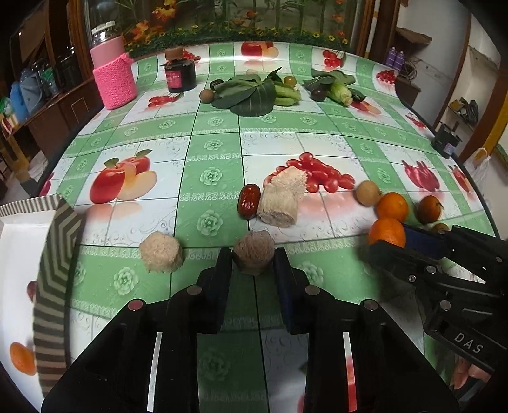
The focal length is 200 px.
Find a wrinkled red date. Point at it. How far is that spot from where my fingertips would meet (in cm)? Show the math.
Where the fingertips would meet: pixel (251, 258), depth ≈ 13.1 cm
Wrinkled red date: pixel (249, 201), depth ≈ 14.6 cm
Forward = object depth − fingertip depth = 14.6 − 13.1 = 1.5 cm
Right of the fingertips ≈ -0.1 cm
Down from the fingertips ≈ -4.0 cm
Distance = √(forward² + right² + down²) = √(1.5² + (-0.1)² + (-4.0)²) = 4.3 cm
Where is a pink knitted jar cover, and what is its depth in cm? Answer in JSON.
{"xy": [115, 83], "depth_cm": 24.1}
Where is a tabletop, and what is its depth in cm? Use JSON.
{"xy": [210, 152], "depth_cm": 19.7}
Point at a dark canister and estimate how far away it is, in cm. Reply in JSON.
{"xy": [182, 75], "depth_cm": 27.8}
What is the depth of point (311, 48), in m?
0.354
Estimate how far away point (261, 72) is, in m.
0.373
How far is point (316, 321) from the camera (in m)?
0.061
